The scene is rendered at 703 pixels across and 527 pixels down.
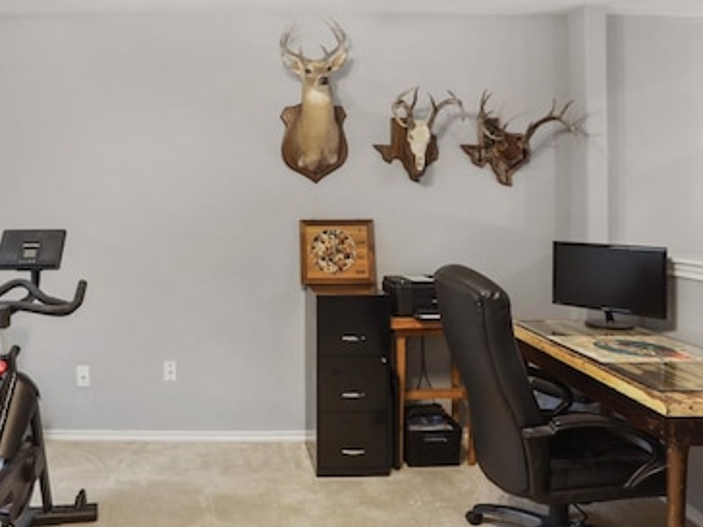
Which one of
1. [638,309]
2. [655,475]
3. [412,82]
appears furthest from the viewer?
[412,82]

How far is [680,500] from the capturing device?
2189 mm

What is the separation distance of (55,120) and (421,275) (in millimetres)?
2312

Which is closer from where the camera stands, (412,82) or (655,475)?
(655,475)

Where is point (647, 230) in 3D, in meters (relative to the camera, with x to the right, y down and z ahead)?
(1.69, -0.21, 3.98)

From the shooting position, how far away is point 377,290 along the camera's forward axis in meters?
3.60

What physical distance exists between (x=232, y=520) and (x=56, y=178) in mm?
2094

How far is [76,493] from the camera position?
2911 mm

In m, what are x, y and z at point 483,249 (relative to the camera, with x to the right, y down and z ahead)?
(0.75, -0.09, 3.87)

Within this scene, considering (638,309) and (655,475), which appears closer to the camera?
(655,475)

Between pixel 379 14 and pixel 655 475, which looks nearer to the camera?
pixel 655 475

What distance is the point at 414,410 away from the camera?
3678mm

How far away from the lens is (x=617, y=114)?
3901mm

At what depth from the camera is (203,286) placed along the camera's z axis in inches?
143

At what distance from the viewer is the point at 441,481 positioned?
3.30m

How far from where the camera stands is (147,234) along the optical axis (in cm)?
355

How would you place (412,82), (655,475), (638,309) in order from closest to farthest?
(655,475)
(638,309)
(412,82)

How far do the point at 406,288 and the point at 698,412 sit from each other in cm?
147

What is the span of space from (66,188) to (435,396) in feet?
7.75

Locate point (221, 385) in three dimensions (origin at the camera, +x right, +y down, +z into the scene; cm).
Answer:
(-77, 71, 368)

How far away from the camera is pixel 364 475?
3304 millimetres

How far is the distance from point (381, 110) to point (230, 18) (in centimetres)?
103

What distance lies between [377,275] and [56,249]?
1.93 m
